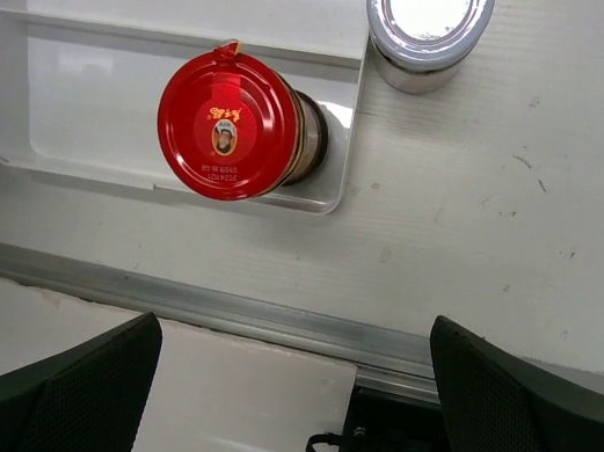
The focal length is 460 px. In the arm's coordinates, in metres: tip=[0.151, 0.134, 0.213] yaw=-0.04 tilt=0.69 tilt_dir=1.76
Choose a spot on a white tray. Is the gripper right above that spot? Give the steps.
White tray: pixel (79, 64)
Spot straight below the gripper: (356, 240)
Gap right in the image ≈ -0.214 m
Gap up in the image ≈ 0.131 m
Image right, in the arm's axes = (cos(yaw), sin(yaw)) = (cos(-0.04), sin(-0.04)) = (0.999, -0.040)
Image up, in the arm's axes = (-sin(yaw), cos(yaw)) = (0.040, 0.999)
Move = gap right * image right + gap up * image up = -0.214 * (0.999, -0.040) + 0.131 * (0.040, 0.999) = (-0.209, 0.139) m
Target = tip + move = (0.151, 0.134) + (-0.209, 0.139) = (-0.058, 0.273) m
Length of the move = sqrt((-0.209)^2 + 0.139^2) = 0.251 m
Lined up (within 0.02 m)? 0.251 >= 0.02, so no
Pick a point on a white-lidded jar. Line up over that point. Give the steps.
White-lidded jar: pixel (424, 30)
Spot straight below the gripper: (356, 240)
Gap right in the image ≈ 0.040 m
Gap up in the image ≈ 0.119 m
Image right, in the arm's axes = (cos(yaw), sin(yaw)) = (cos(-0.04), sin(-0.04)) = (0.999, -0.040)
Image up, in the arm's axes = (-sin(yaw), cos(yaw)) = (0.040, 0.999)
Move = gap right * image right + gap up * image up = 0.040 * (0.999, -0.040) + 0.119 * (0.040, 0.999) = (0.045, 0.117) m
Target = tip + move = (0.151, 0.134) + (0.045, 0.117) = (0.196, 0.251) m
Length of the move = sqrt(0.045^2 + 0.117^2) = 0.125 m
Already lined up (within 0.02 m)? 0.125 >= 0.02, so no
